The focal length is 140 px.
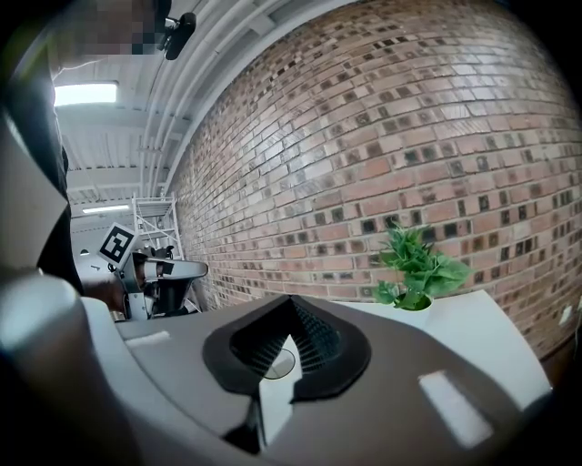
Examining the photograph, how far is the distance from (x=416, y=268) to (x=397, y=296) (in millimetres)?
101

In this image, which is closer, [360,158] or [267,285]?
[360,158]

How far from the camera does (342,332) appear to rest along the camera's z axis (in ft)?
0.188

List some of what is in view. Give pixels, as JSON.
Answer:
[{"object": "cup", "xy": [277, 363]}]

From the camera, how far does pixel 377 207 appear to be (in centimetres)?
40.2

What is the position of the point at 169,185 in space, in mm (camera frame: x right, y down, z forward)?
(-2286, -827, 2001)

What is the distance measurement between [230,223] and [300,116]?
2.408 feet

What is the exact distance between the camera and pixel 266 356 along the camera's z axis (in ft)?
0.251

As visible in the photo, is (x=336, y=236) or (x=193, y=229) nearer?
(x=336, y=236)

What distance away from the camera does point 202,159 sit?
1047 mm

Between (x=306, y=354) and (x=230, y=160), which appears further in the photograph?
(x=230, y=160)

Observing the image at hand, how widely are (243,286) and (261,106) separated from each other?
44.59 inches

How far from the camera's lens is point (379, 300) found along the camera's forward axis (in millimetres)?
305

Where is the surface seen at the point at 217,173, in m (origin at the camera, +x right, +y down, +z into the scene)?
(-0.547, -0.413, 0.900)

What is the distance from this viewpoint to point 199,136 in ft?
3.514

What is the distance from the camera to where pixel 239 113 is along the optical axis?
0.708 m

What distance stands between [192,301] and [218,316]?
2720 mm

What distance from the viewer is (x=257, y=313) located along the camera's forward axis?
0.254 feet
